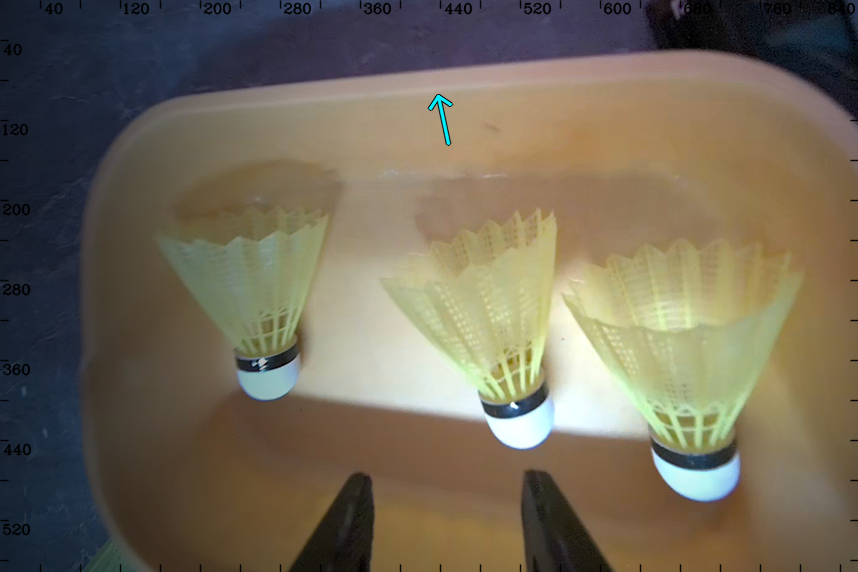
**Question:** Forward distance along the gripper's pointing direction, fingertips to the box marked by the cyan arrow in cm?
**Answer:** ~6.4 centimetres

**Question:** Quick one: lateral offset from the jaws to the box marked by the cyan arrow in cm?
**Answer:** left by 0.3 centimetres

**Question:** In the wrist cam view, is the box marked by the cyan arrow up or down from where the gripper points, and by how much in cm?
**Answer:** up by 7.5 centimetres

